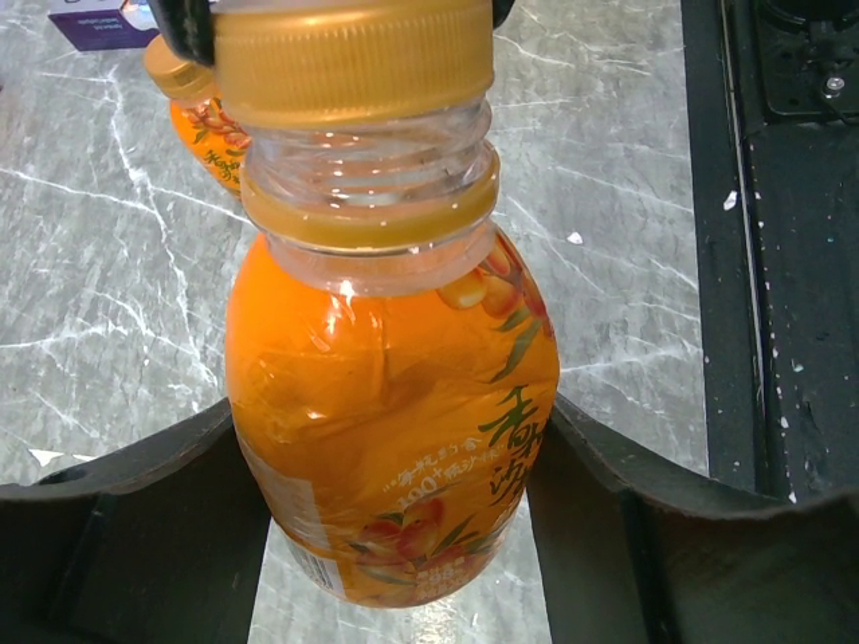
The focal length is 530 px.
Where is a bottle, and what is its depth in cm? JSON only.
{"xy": [392, 349], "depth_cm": 8.0}
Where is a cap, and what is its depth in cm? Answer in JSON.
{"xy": [314, 63], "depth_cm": 5.9}
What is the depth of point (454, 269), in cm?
7.9
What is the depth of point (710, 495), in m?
0.071
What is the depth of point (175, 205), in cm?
41.8
